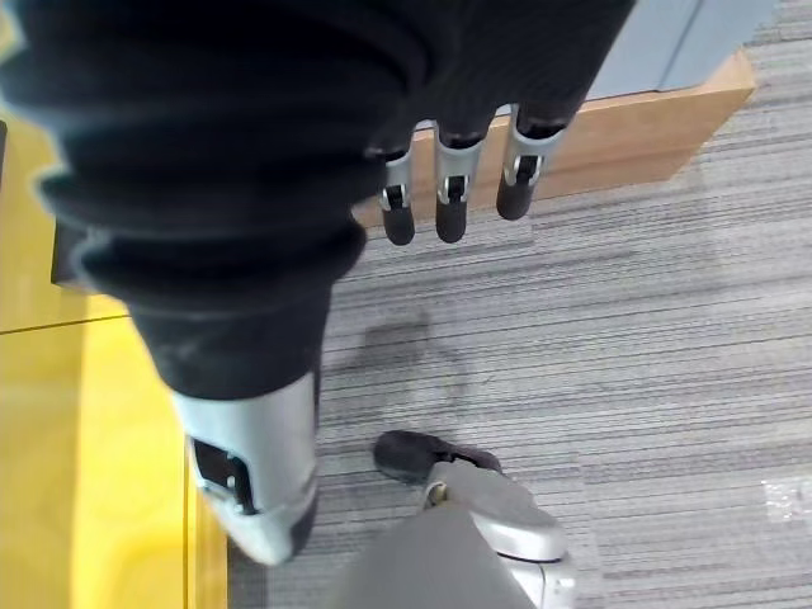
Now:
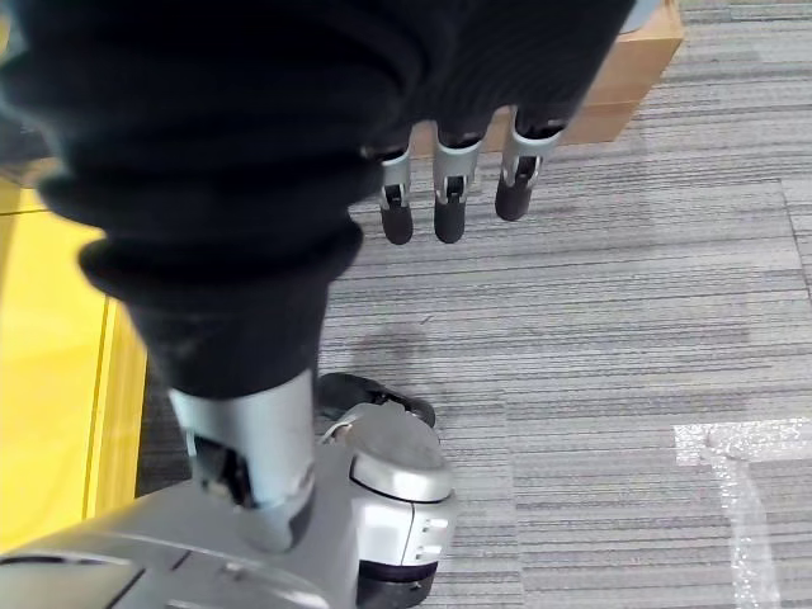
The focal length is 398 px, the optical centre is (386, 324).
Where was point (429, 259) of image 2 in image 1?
[485, 316]
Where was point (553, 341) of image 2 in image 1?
[626, 397]
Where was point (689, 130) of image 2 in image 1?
[748, 161]
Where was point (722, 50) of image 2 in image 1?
[773, 74]
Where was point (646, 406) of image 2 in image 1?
[732, 461]
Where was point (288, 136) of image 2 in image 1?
on the gripper
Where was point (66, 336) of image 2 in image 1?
[145, 448]
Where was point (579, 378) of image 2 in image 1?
[657, 435]
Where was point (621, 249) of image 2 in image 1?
[688, 293]
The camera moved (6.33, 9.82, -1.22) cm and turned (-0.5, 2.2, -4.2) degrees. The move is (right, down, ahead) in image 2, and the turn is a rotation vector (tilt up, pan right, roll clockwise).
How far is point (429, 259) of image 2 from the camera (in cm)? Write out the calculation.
Same point in image 1: (485, 316)
Lens distortion: small
Corrected for the turn = (485, 316) rotated by (0.5, -2.2, 4.2) degrees = (469, 319)
Disparity in y = 319 − 259 = 60 px
Pixels from centre = 319 − 324 = -5 px
Depth = (focal length × move down − pixels from centre × move ahead) / disparity = (398 × 9.82 − (-5) × (-1.22)) / 60 = (3908.36 − 6.1) / 60 = 3902.26 / 60 = 65.0 cm
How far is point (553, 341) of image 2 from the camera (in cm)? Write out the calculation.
Same point in image 1: (626, 397)
Lens distortion: small
Corrected for the turn = (626, 397) rotated by (0.5, -2.2, 4.2) degrees = (600, 408)
Disparity in y = 408 − 341 = 67 px
Pixels from centre = 408 − 324 = 84 px
Depth = (focal length × move down − pixels from centre × move ahead) / disparity = (398 × 9.82 − 84 × (-1.22)) / 67 = (3908.36 − (-102.48)) / 67 = 4010.84 / 67 = 59.9 cm
